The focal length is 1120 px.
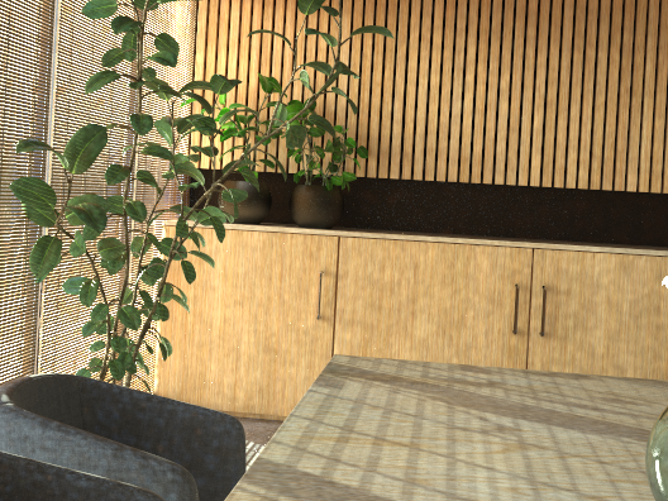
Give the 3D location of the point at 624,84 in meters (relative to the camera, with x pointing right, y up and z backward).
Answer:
(1.97, 1.13, -7.68)

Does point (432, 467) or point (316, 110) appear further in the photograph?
point (316, 110)

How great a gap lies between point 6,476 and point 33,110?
3.06m

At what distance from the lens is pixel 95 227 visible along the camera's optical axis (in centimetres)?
461

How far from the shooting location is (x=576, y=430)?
2.98 meters

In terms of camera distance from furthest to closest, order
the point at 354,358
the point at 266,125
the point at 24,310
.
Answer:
1. the point at 266,125
2. the point at 24,310
3. the point at 354,358

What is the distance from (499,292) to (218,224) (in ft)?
7.90

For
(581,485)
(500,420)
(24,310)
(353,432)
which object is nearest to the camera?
(581,485)

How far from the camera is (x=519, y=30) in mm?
7735

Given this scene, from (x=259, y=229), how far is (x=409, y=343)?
3.99 feet

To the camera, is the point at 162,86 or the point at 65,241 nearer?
the point at 162,86

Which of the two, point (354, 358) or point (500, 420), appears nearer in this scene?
point (500, 420)

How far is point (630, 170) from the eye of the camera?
7701 mm

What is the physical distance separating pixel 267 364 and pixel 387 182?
1633mm

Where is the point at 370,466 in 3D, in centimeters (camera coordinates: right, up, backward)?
(8, -46, -244)

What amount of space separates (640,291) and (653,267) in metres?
0.17

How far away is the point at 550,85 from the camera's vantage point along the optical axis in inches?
304

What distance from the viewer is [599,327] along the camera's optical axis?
7.17m

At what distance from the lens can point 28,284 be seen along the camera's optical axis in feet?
16.7

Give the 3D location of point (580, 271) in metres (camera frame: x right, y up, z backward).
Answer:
(1.54, -0.13, -7.17)

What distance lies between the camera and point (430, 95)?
782 centimetres

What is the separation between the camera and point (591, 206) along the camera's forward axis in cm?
794

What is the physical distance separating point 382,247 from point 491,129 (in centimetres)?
122
